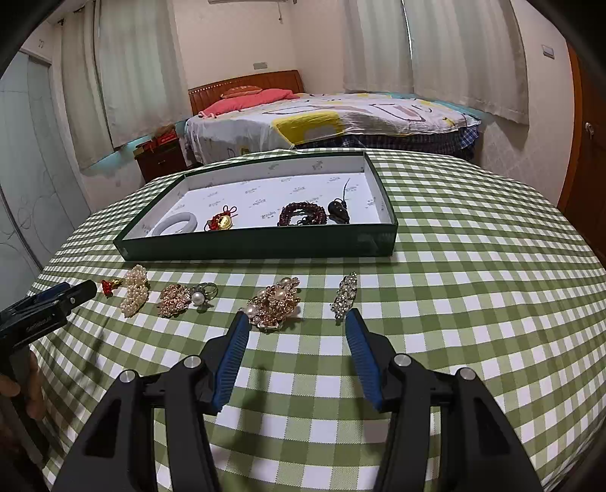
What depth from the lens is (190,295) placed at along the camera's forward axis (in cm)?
18.9

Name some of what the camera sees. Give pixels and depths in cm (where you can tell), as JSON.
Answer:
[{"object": "red knotted gold charm", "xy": [221, 223], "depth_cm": 26.1}, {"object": "green tray", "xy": [258, 244], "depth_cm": 20.3}, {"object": "dark red bead bracelet", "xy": [302, 214]}, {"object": "pale bangle", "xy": [177, 223]}, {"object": "rose-gold pearl brooch", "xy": [275, 303], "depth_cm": 15.7}, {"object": "slim rhinestone clip", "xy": [345, 291], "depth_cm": 16.4}]

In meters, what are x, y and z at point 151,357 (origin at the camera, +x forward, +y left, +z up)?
(0.146, 0.113, -0.077)

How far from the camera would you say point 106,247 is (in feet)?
0.982

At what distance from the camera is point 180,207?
0.340 meters

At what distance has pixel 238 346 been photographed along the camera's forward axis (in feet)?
0.319

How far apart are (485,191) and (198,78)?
105.41 inches

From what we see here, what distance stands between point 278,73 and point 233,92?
0.773 metres

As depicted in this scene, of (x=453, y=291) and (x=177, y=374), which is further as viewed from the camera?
(x=453, y=291)

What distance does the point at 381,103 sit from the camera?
2.906 ft

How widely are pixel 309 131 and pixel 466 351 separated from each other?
24.41 inches

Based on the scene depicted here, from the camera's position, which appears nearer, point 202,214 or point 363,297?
point 363,297

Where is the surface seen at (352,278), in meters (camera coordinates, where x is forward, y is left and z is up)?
(0.172, -0.043, -0.014)

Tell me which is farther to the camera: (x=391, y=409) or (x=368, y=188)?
(x=368, y=188)

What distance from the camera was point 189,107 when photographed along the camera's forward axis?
1.783m

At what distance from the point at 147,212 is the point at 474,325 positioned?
1.345ft

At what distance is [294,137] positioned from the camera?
21.97 inches

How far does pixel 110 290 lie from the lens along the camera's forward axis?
207mm
